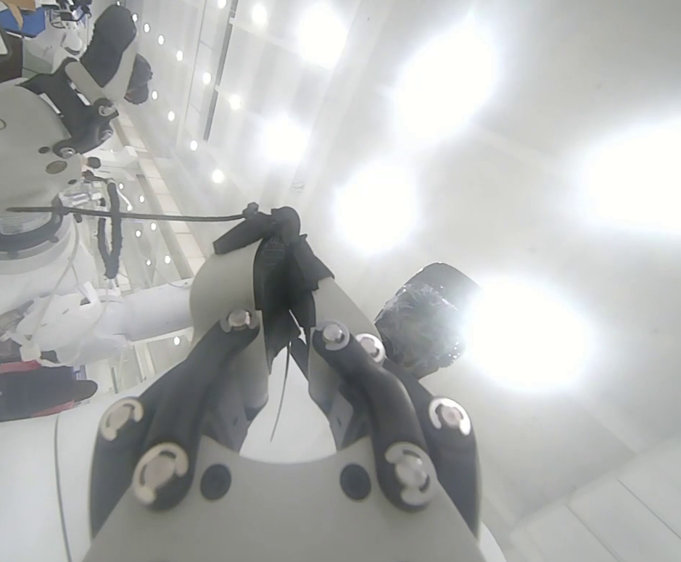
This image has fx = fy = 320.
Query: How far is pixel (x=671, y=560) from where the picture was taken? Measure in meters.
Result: 4.01 m
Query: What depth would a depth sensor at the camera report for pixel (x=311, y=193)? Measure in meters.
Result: 4.78 m
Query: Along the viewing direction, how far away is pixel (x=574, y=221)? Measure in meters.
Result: 3.64 m
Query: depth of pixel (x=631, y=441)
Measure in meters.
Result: 4.00 m
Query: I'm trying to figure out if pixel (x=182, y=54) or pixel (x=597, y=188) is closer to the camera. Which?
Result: Pixel (x=597, y=188)
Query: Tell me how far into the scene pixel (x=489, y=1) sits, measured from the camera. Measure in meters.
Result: 3.49 m
